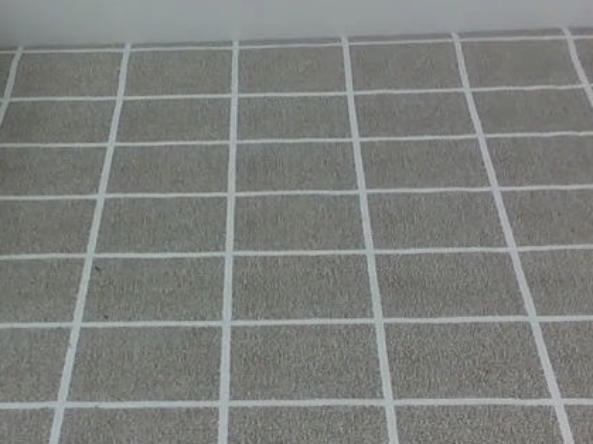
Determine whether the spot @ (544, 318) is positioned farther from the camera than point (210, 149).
no
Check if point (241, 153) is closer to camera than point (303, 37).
yes
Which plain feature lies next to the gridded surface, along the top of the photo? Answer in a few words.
A plain pale wall-like band
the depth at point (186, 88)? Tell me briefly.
The depth is 0.548 meters.
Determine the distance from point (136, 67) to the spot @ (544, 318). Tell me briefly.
~0.233 meters
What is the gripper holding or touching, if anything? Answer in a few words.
Nothing visible; no gripper in view
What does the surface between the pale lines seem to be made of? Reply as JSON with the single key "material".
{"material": "carpet-like textile"}
